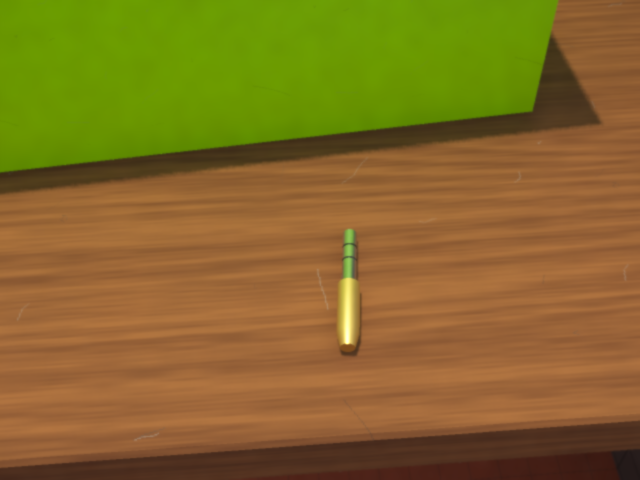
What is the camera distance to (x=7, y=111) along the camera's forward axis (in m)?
0.397

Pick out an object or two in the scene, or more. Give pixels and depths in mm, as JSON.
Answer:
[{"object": "plug", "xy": [348, 295], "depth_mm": 364}]

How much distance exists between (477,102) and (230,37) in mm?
132

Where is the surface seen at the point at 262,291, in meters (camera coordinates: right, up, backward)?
(-0.025, -0.022, -0.378)

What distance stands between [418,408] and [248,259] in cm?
10.3

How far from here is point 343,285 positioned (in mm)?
368

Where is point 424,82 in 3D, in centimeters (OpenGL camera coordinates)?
(5.1, 7.6, -42.5)

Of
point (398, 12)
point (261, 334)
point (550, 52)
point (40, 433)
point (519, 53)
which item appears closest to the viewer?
point (40, 433)

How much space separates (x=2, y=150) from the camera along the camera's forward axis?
1.357 feet

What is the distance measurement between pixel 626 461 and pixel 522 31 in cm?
96.9

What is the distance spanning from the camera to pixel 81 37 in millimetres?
374

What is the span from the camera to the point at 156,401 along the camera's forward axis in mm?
343

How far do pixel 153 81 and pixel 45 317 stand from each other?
0.116m

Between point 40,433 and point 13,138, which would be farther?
point 13,138

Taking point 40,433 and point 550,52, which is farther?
point 550,52

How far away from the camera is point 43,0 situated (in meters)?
0.358

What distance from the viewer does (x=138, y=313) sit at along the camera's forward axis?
1.215 ft

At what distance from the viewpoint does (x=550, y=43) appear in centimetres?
49.1
